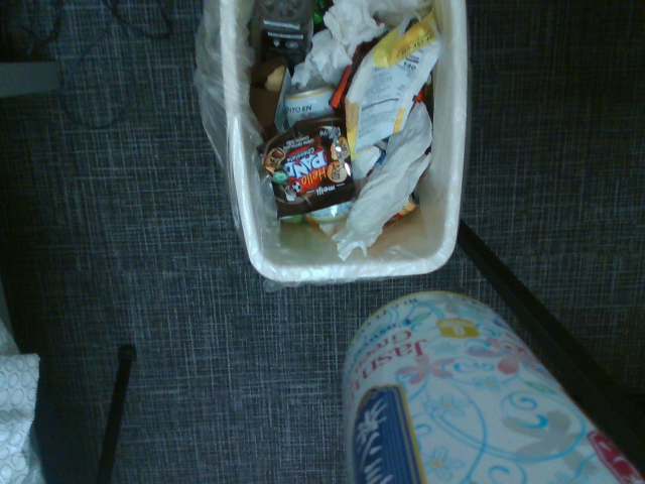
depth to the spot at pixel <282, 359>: 69.8 centimetres
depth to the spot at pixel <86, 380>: 69.9 centimetres
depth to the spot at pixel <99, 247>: 64.5 centimetres
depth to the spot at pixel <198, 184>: 62.9 centimetres
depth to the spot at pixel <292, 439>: 73.5 centimetres
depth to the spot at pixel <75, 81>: 58.7 centimetres
